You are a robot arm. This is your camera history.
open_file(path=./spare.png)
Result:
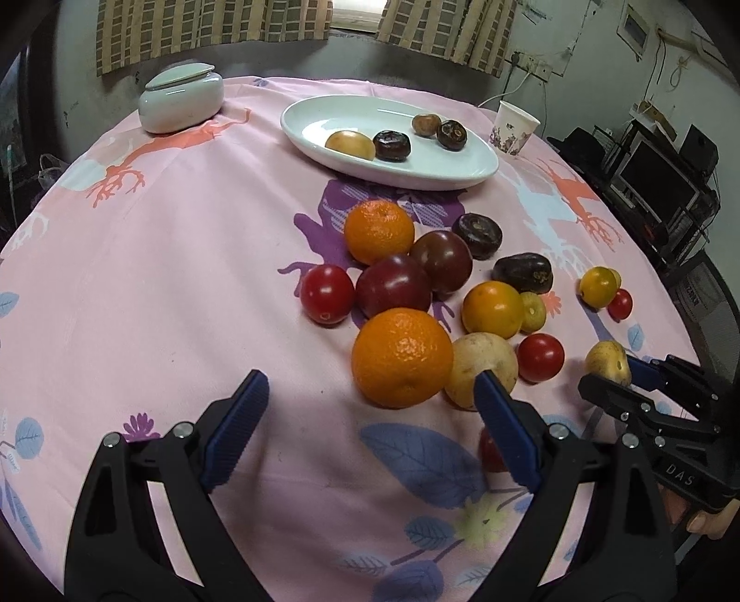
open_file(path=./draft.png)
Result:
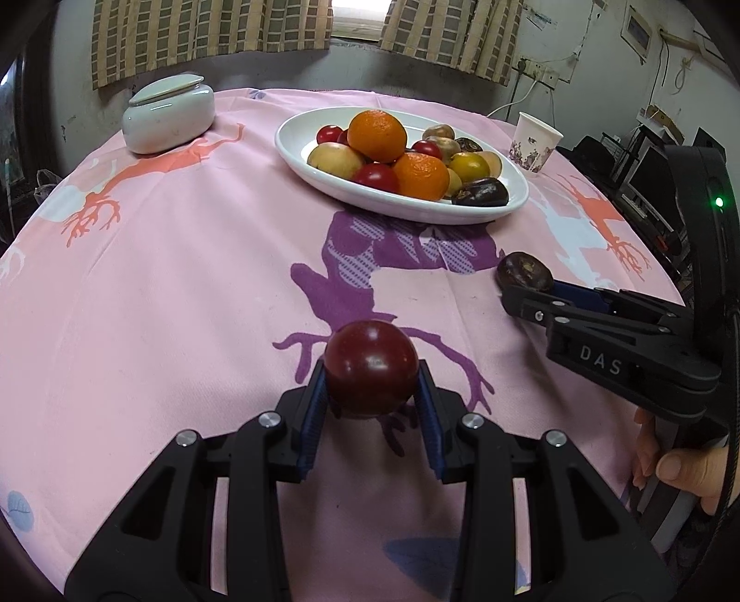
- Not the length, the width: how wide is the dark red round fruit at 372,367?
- approximately 3.6 cm
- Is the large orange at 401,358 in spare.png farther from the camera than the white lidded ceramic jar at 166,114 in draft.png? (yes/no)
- no
